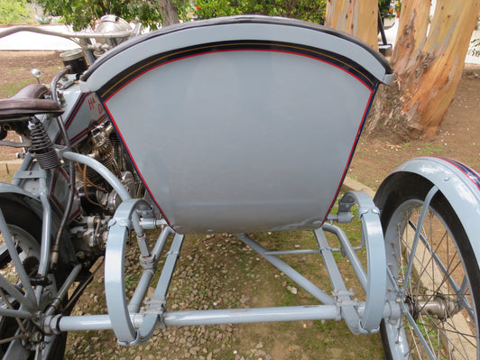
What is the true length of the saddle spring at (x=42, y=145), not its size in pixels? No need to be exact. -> Around 0.15 meters, longest side.
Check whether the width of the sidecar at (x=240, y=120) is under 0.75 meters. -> Yes
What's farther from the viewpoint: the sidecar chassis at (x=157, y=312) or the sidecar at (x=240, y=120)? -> The sidecar chassis is farther.
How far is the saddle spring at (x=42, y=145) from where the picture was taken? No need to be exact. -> The depth is 1.13 meters.
